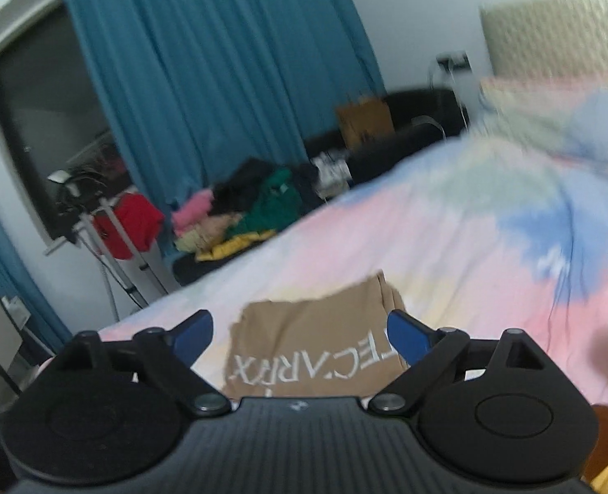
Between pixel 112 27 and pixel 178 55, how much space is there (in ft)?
1.493

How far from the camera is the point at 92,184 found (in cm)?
112.2

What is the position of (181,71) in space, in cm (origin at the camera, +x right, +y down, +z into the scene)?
(-66.4, -95.8, 137.8)

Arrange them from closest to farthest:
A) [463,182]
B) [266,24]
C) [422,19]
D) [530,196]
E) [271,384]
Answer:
[271,384] < [530,196] < [463,182] < [422,19] < [266,24]

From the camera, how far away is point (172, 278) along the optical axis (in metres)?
1.557

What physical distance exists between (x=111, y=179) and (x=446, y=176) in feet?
5.634

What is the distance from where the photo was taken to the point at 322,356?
0.379 m

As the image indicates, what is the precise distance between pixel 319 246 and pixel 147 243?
105.4 centimetres

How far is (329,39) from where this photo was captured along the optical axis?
5.146ft

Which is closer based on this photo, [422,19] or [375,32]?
[422,19]

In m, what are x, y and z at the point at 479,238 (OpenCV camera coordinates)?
(0.310, -0.015, 0.478)

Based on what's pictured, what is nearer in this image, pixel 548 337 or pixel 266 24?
pixel 548 337

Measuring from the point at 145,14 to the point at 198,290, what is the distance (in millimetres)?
1586

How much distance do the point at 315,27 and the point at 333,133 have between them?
27.46 inches

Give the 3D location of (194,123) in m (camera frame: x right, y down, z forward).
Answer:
(-0.600, -0.679, 1.515)

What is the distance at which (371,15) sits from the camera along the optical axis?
4.716 ft

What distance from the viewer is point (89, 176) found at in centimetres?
112.3

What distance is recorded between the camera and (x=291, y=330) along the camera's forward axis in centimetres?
43.1

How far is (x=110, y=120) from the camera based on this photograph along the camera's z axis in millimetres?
1284

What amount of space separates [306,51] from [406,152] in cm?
95.3

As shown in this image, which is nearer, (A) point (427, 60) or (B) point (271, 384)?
(B) point (271, 384)

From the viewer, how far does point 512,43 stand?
74.9cm

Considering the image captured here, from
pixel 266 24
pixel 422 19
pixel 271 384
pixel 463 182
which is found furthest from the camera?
pixel 266 24
